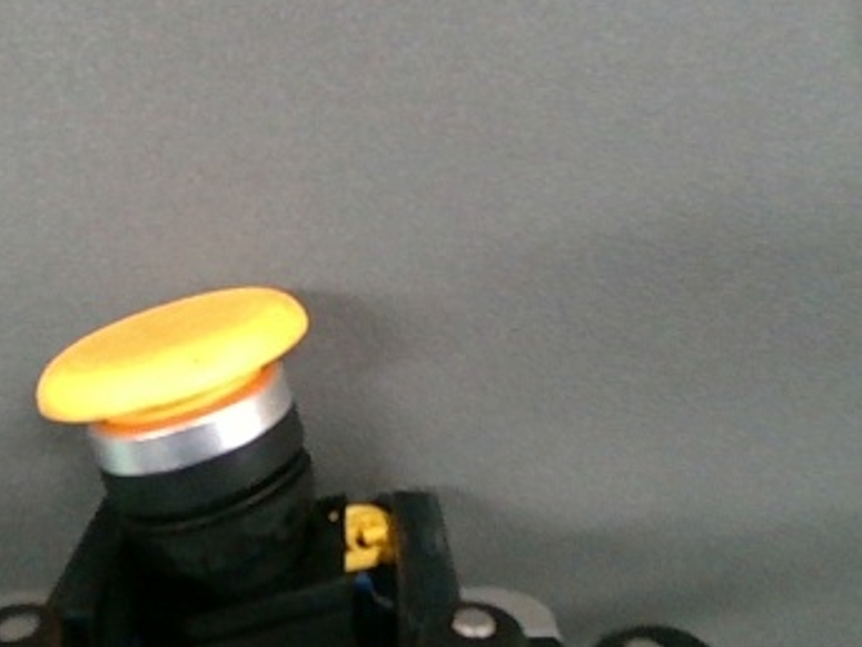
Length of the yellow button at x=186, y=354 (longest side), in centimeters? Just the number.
4
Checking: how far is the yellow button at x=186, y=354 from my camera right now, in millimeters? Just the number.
132
